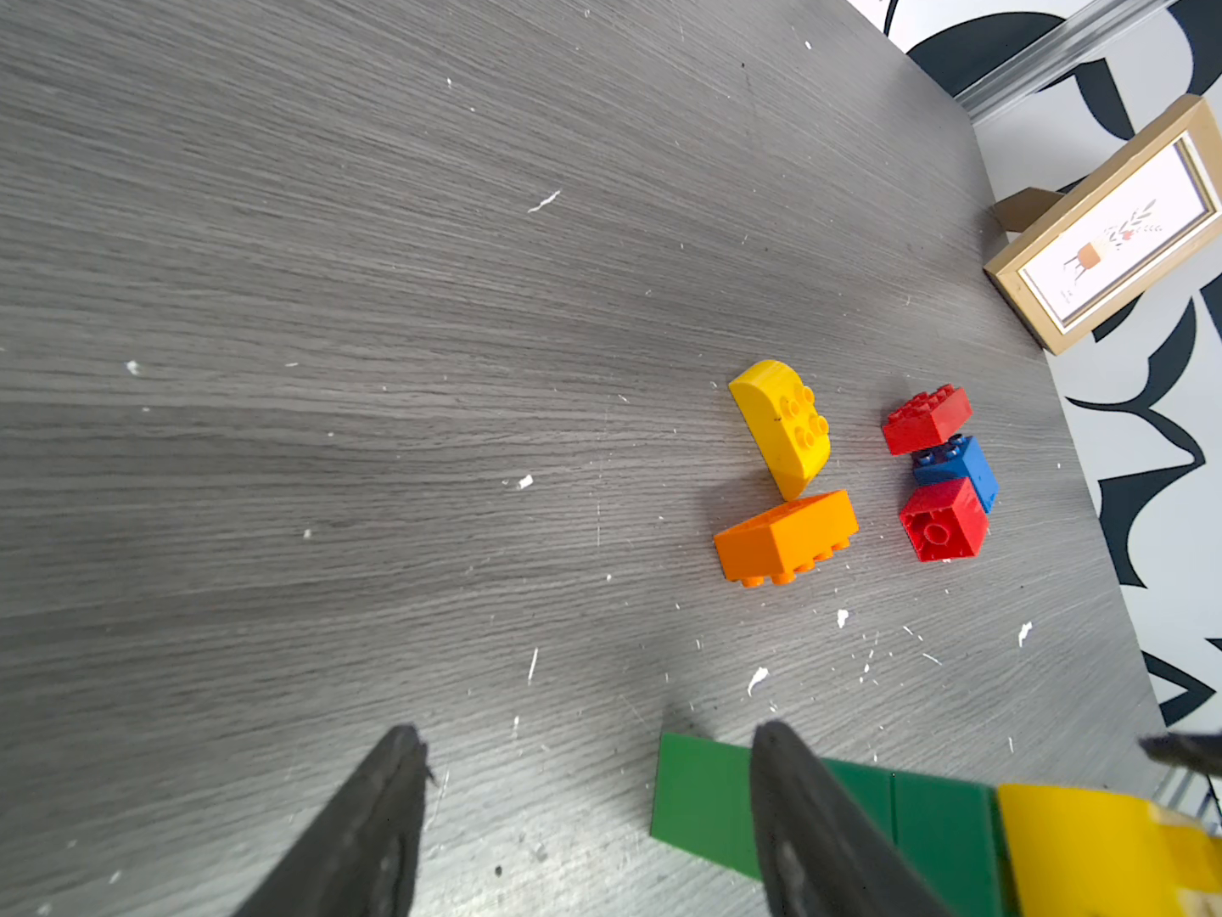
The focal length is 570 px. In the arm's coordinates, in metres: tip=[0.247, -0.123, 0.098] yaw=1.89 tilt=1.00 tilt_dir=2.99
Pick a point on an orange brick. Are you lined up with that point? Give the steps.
Orange brick: pixel (787, 539)
Where the gripper would land, going straight down: (404, 729)
Error right in the picture ≈ 0.137 m
Error up in the picture ≈ 0.061 m
Picture right, in the arm's axes = (cos(yaw), sin(yaw)) = (cos(1.89), sin(1.89)) = (-0.314, 0.949)
Picture up, in the arm's axes = (-sin(yaw), cos(yaw)) = (-0.949, -0.314)
Move = error right * picture right + error up * picture up = 0.137 * (-0.314, 0.949) + 0.061 * (-0.949, -0.314) = (-0.101, 0.111) m
Target = tip + move = (0.247, -0.123) + (-0.101, 0.111) = (0.146, -0.012) m
Length of the move = sqrt((-0.101)^2 + 0.111^2) = 0.150 m
Lined up (within 0.02 m)? 0.150 >= 0.02, so no
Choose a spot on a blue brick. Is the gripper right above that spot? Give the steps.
Blue brick: pixel (950, 462)
Where the gripper would land, going straight down: (404, 729)
Error right in the picture ≈ 0.327 m
Error up in the picture ≈ 0.132 m
Picture right, in the arm's axes = (cos(yaw), sin(yaw)) = (cos(1.89), sin(1.89)) = (-0.314, 0.949)
Picture up, in the arm's axes = (-sin(yaw), cos(yaw)) = (-0.949, -0.314)
Move = error right * picture right + error up * picture up = 0.327 * (-0.314, 0.949) + 0.132 * (-0.949, -0.314) = (-0.228, 0.269) m
Target = tip + move = (0.247, -0.123) + (-0.228, 0.269) = (0.019, 0.146) m
Length of the move = sqrt((-0.228)^2 + 0.269^2) = 0.353 m
Lined up (within 0.02 m)? 0.353 >= 0.02, so no
